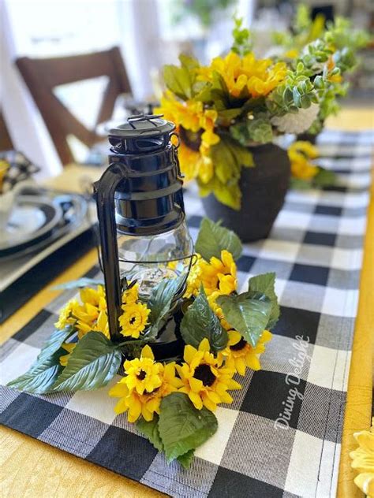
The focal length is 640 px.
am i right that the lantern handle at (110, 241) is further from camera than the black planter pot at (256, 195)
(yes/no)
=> no
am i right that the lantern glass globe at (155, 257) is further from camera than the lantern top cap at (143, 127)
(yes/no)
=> yes
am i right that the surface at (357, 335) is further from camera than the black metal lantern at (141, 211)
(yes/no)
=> yes
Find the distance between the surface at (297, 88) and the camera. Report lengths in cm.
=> 74.0
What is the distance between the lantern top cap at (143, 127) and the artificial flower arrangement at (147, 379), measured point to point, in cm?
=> 26.0
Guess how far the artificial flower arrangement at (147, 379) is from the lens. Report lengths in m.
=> 0.658
